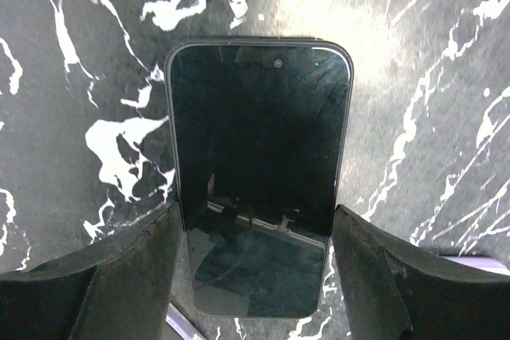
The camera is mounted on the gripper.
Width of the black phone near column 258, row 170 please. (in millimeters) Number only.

68

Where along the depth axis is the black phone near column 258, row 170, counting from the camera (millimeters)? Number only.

129

